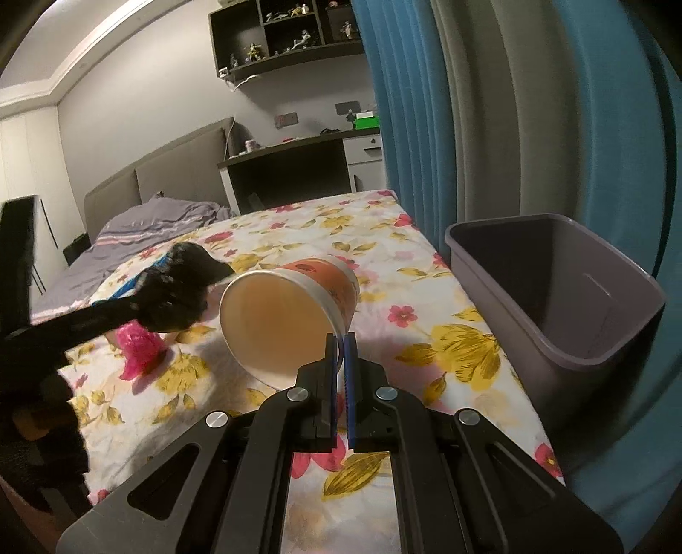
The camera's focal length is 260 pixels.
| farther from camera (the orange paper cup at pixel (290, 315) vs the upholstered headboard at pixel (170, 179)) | The upholstered headboard |
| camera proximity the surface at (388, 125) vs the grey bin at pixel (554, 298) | The grey bin at pixel (554, 298) |
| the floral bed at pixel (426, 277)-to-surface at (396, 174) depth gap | 86 cm |
